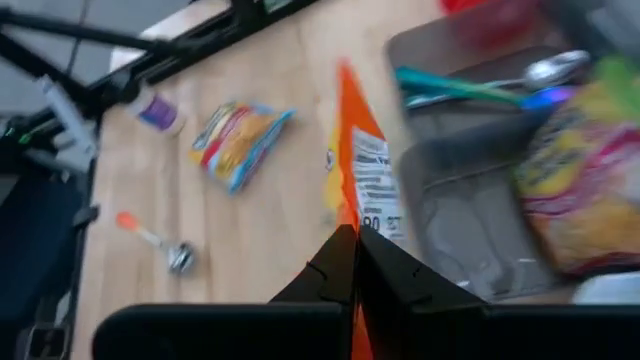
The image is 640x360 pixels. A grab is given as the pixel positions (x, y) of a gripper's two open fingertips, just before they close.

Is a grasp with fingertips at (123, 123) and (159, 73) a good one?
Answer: Yes

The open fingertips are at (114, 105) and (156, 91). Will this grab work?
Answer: Yes

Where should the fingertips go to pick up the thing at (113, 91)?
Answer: [[120, 113], [150, 78]]

